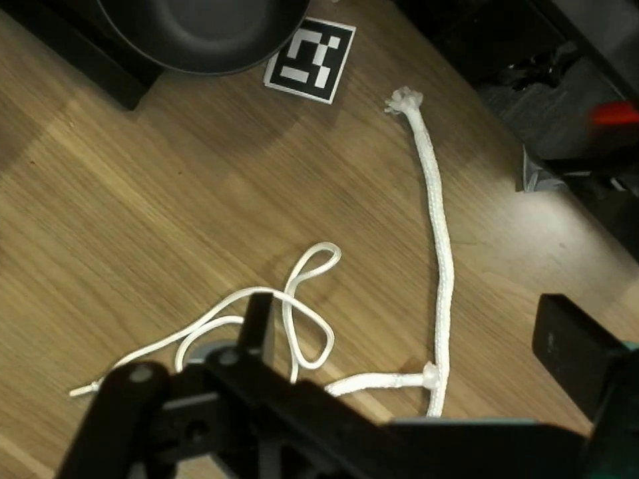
<question>What is the depth value of the spot at pixel (x=183, y=454)? Reply in plain English.</question>
<answer>Its depth is about 11.3 centimetres.</answer>
<question>camera distance: the spot at pixel (x=588, y=431) less than the spot at pixel (x=460, y=31)? Yes or no?</question>
<answer>No.</answer>
<question>camera to the pan at pixel (x=209, y=30) distance pls
Reply in plain English.</question>
<answer>I'd estimate 42.8 centimetres.</answer>
